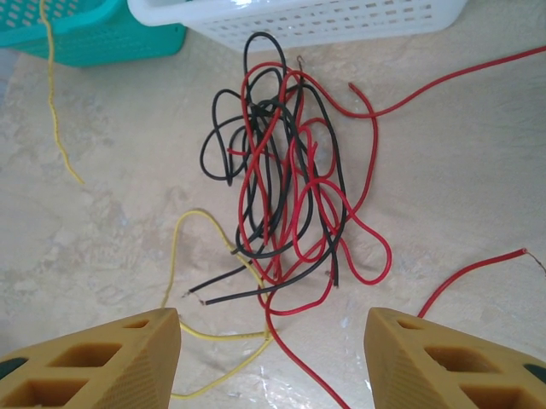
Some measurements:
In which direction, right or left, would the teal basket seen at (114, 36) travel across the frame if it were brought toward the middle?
right
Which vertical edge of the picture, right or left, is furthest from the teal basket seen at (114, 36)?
right
